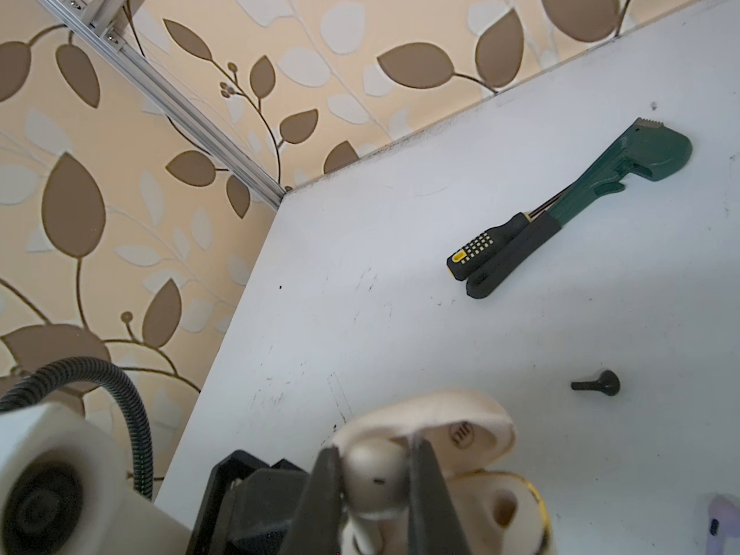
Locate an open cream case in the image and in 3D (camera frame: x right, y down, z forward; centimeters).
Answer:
(500, 515), at (3.2, 5.4, 10.0)

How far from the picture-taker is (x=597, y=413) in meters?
0.288

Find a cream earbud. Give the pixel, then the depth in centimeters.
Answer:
(374, 475), 9.3 centimeters

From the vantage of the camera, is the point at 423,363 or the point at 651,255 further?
the point at 423,363

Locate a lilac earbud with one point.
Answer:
(725, 530)

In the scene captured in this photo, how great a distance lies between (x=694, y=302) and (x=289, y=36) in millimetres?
591

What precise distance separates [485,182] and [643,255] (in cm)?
19.8

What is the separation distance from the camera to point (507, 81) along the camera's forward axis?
559 millimetres

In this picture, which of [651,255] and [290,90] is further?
[290,90]

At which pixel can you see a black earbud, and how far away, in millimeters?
(598, 383), 287 millimeters

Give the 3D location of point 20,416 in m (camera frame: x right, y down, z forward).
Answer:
(-0.078, 0.028, 0.091)

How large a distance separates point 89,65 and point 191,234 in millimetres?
309

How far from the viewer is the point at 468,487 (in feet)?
0.340

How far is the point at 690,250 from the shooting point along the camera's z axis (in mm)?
298

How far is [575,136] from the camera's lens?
1.380ft

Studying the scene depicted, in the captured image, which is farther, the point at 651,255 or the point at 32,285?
the point at 32,285

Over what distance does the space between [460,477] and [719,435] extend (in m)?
0.234

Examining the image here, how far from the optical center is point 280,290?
2.116ft

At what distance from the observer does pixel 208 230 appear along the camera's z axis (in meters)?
0.764

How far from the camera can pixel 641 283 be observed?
30.9cm

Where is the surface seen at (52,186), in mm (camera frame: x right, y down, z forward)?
(-473, -130, 579)
